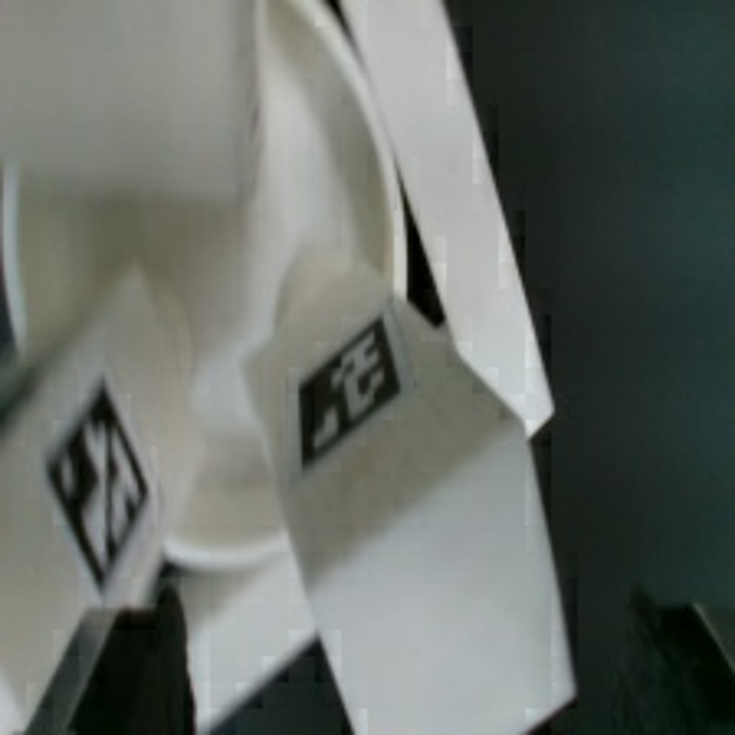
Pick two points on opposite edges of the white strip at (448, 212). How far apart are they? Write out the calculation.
Real span ~ 2.1 cm
Endpoints: (418, 223), (496, 196)
Span in the image = sqrt((496 - 418)**2 + (223 - 196)**2) = 83 px
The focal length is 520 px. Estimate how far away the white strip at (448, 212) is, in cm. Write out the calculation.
Distance from the camera = focal length * real span / span in the image = 520 * 2.1 / 83 = 13.2 cm
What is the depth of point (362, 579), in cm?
7.5
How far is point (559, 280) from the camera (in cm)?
17.5
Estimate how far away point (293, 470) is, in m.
0.092
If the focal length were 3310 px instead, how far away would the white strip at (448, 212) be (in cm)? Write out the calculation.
Distance from the camera = focal length * real span / span in the image = 3310 * 2.1 / 83 = 83.7 cm
